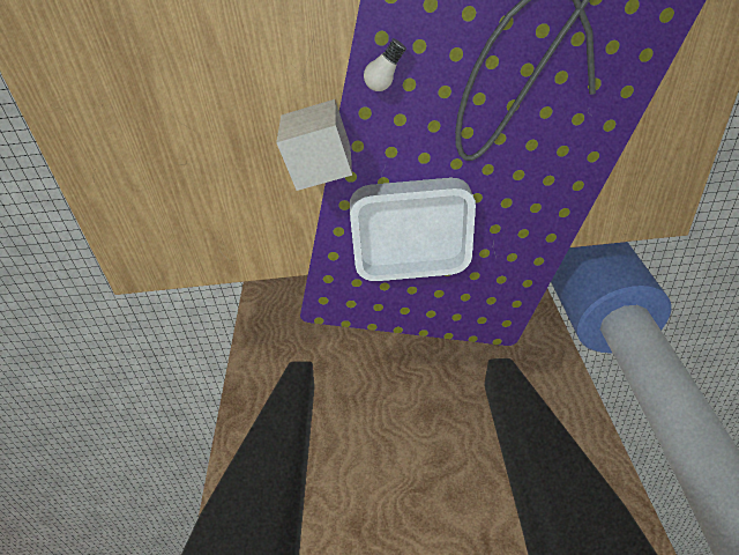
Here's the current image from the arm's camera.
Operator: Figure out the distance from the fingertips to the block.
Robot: The block is 246 mm away.
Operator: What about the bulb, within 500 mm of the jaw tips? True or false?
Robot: True
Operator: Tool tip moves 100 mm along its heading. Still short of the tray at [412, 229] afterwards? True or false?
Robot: True
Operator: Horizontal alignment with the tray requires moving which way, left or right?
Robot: Should be right.
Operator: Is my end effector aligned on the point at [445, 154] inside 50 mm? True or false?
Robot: False
